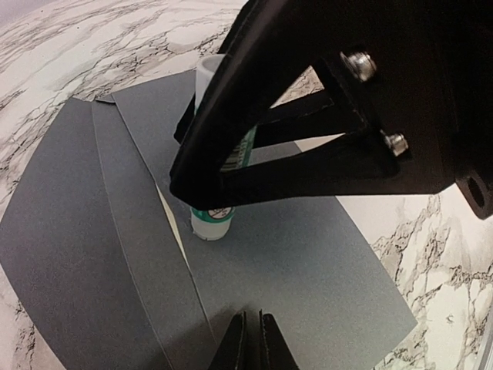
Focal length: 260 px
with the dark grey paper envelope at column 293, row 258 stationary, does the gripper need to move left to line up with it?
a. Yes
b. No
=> b
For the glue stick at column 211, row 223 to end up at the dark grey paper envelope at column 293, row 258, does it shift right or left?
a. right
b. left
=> a
